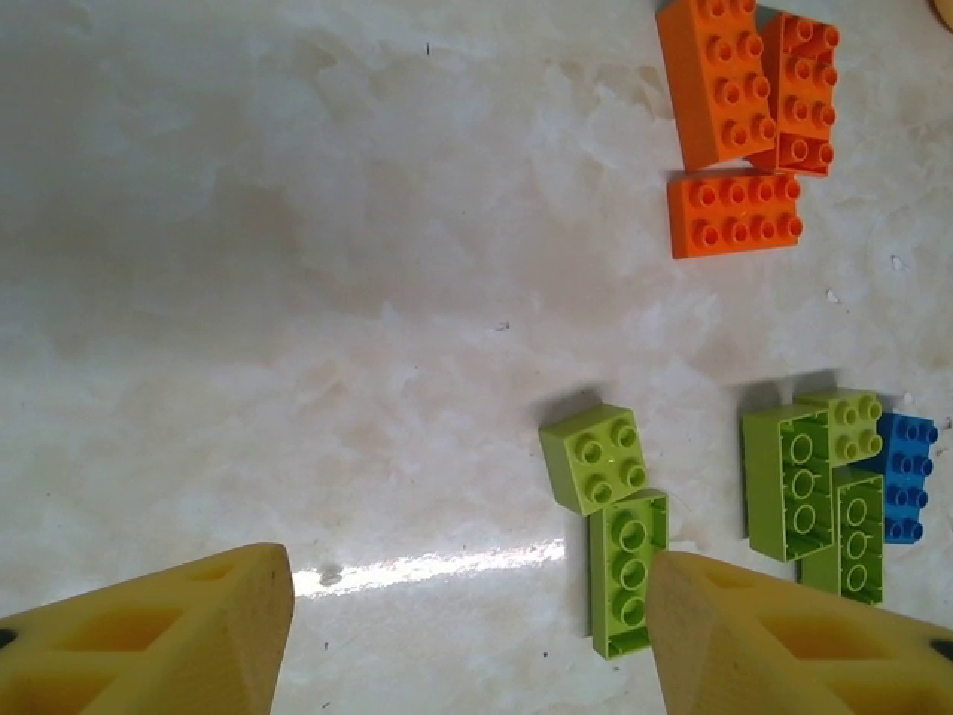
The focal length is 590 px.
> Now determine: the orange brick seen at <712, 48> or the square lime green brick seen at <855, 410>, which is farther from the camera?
square lime green brick
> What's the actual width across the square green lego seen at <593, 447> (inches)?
1.4
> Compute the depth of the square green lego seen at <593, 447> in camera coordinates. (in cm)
21.4
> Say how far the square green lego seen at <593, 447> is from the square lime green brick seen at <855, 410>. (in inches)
5.5
